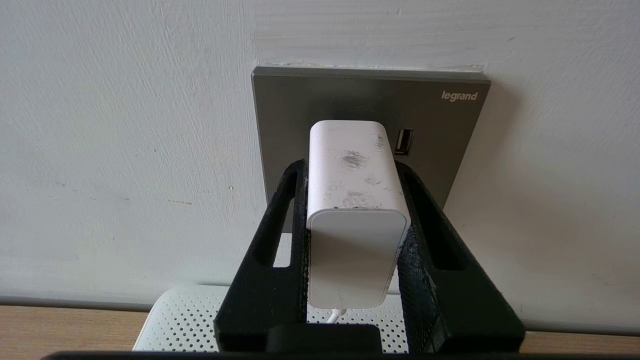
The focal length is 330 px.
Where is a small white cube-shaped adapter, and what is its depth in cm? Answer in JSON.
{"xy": [358, 220], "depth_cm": 9.2}
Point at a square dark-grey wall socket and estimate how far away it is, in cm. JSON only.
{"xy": [425, 103], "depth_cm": 11.6}
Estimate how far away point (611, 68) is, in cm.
11.3
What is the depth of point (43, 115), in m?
0.14
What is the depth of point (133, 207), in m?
0.17
